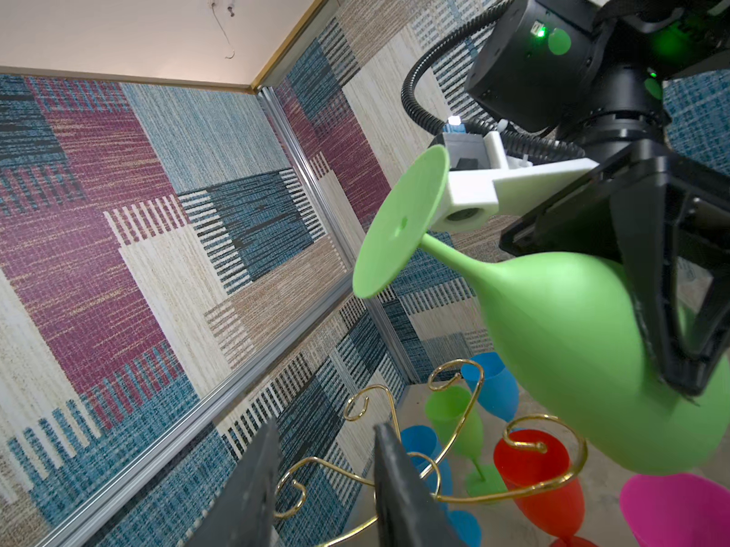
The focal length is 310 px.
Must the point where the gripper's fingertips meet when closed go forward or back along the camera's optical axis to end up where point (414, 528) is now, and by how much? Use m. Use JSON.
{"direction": "back", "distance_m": 0.035}

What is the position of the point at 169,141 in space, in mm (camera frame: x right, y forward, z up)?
(-396, 568, 251)

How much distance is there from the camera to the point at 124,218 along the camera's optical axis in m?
0.465

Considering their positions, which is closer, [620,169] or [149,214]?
[620,169]

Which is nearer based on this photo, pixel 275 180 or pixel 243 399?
pixel 243 399

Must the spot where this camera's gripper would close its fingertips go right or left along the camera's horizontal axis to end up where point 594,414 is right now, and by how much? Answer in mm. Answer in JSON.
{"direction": "right", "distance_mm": 116}

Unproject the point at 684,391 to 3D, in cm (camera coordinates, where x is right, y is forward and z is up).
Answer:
(12.2, 13.9, -4.3)

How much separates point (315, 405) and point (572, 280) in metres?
0.664

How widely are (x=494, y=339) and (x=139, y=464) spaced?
46.7cm

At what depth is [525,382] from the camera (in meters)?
0.168

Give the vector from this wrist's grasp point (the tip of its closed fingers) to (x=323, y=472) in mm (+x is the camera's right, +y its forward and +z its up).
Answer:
(-82, 583, -360)

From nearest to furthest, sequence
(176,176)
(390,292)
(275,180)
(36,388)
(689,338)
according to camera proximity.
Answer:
1. (689,338)
2. (36,388)
3. (176,176)
4. (275,180)
5. (390,292)

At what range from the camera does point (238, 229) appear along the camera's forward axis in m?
0.657

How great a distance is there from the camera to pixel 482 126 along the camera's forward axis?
7.74 inches

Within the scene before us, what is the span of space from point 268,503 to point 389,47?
825 millimetres

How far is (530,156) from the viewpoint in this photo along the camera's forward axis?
7.73 inches

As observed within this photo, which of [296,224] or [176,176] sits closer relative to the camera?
[176,176]

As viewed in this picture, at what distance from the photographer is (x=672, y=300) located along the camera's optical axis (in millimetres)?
143

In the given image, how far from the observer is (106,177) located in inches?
17.94

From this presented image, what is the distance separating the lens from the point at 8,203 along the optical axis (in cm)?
35.0

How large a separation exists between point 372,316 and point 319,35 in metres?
0.741

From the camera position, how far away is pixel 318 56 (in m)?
0.768

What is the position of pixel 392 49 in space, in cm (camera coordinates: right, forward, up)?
(5.7, 69.8, 47.6)

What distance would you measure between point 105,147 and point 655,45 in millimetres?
677

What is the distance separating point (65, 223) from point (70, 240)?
0.087ft

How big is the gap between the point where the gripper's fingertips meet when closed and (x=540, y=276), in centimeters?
12.2

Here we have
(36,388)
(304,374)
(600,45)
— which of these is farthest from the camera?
(304,374)
